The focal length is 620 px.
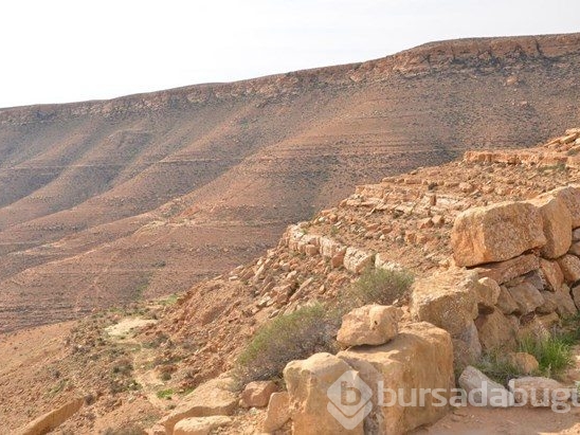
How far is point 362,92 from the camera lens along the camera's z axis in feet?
186

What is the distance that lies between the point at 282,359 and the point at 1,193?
235ft

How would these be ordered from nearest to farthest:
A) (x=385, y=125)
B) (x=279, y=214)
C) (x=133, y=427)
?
(x=133, y=427), (x=279, y=214), (x=385, y=125)

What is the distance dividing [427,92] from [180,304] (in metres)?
37.2

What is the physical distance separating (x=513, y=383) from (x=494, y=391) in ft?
0.83

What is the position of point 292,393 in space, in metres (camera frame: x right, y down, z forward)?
(0.03, 1.67, 5.87)

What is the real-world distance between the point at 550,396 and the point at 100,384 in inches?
446

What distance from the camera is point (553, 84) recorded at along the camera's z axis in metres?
48.2

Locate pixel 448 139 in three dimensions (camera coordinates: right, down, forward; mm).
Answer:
(11585, -5734, 45281)

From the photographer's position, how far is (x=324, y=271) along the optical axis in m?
14.6

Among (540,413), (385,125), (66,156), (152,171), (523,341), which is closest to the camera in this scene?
(540,413)

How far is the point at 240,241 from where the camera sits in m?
36.4

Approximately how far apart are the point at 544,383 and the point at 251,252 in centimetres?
2886

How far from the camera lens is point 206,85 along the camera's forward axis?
75312mm

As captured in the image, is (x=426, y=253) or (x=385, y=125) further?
(x=385, y=125)

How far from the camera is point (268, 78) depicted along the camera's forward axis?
68187 millimetres

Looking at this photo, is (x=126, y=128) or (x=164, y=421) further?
(x=126, y=128)

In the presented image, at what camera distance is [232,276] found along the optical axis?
19734mm

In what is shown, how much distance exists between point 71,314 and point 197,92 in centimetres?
5006

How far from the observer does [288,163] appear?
158 feet

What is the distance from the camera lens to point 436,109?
49375 mm

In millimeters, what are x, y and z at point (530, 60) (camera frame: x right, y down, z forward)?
(19844, -12909, 50969)
